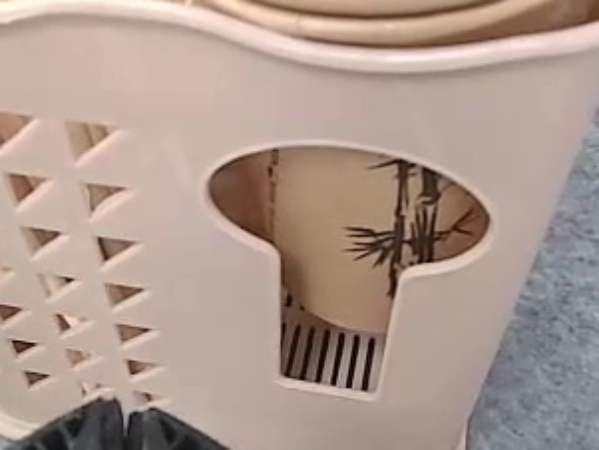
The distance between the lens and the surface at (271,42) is 12.5cm.
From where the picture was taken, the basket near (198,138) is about 14.3cm away.
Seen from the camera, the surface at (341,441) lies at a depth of 22.5cm.
